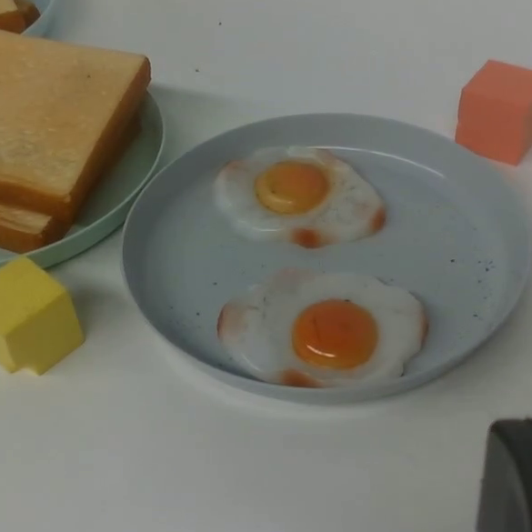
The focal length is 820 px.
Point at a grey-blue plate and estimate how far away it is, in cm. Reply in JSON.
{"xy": [447, 250], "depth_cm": 39.1}
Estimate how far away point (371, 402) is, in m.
0.340
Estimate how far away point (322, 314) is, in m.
0.360
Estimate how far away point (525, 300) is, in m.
0.369
